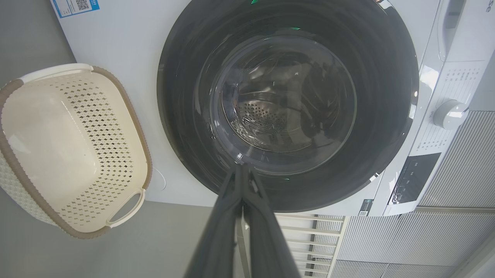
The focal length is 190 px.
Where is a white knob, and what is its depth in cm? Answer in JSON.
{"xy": [451, 113], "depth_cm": 30.9}
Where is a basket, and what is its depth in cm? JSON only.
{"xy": [76, 159], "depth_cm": 40.6}
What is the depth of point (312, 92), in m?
0.366
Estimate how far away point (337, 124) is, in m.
0.370
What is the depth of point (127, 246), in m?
0.544
